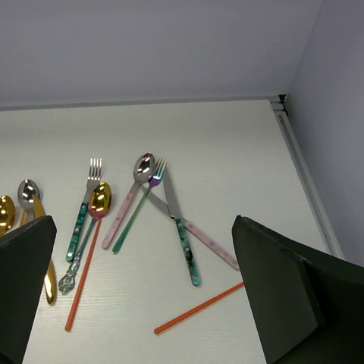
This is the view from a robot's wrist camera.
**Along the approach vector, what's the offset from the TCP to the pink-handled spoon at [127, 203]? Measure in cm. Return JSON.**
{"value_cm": 24.6}

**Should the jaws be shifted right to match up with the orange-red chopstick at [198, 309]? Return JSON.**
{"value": true}

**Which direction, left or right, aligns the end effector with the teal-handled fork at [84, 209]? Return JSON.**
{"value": "left"}

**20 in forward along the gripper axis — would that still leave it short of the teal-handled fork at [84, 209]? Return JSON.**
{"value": false}

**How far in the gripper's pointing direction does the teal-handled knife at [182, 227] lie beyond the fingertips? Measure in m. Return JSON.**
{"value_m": 0.190}

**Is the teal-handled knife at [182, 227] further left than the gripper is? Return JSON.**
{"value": false}

